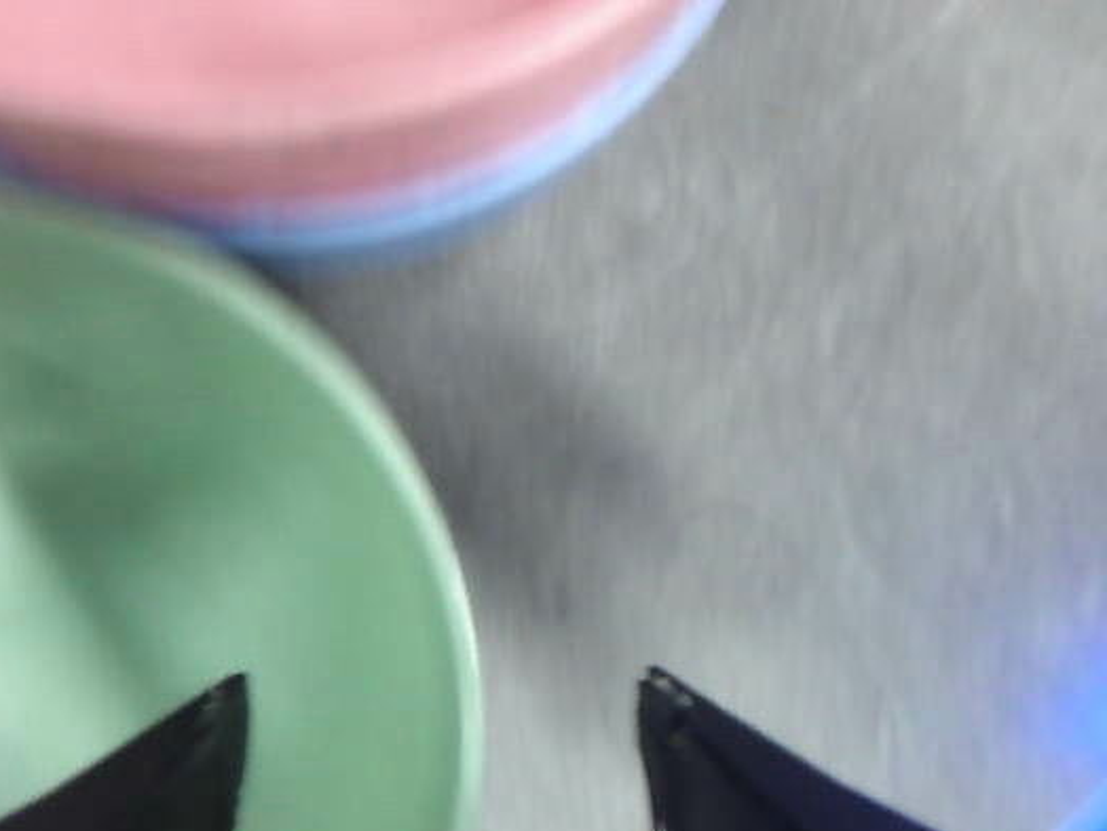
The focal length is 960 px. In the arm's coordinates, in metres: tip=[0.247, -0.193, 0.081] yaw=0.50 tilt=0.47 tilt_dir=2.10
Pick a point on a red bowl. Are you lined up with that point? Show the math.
Red bowl: pixel (227, 104)
Where the gripper would land: (455, 733)
Error right in the image ≈ -0.025 m
Error up in the image ≈ 0.073 m
Image right, in the arm's axes = (cos(yaw), sin(yaw)) = (cos(0.50), sin(0.50)) = (0.878, 0.479)
Image up, in the arm's axes = (-sin(yaw), cos(yaw)) = (-0.479, 0.878)
Move = error right × image right + error up × image up = -0.025 × (0.878, 0.479) + 0.073 × (-0.479, 0.878) = (-0.057, 0.052) m
Goal = tip + move = (0.247, -0.193) + (-0.057, 0.052) = (0.190, -0.141) m
Length of the move = √((-0.057)² + 0.052²) = 0.077 m
Lined up (within 0.02 m)? 0.077 ≥ 0.02, so no
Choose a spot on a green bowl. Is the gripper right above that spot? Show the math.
Green bowl: pixel (77, 481)
Where the gripper would land: (455, 733)
Error right in the image ≈ -0.076 m
Error up in the image ≈ 0.043 m
Image right, in the arm's axes = (cos(yaw), sin(yaw)) = (cos(0.50), sin(0.50)) = (0.878, 0.479)
Image up, in the arm's axes = (-sin(yaw), cos(yaw)) = (-0.479, 0.878)
Move = error right × image right + error up × image up = -0.076 × (0.878, 0.479) + 0.043 × (-0.479, 0.878) = (-0.087, 0.001) m
Goal = tip + move = (0.247, -0.193) + (-0.087, 0.001) = (0.160, -0.192) m
Length of the move = √((-0.087)² + 0.001²) = 0.087 m
Lined up (within 0.02 m)? 0.087 ≥ 0.02, so no
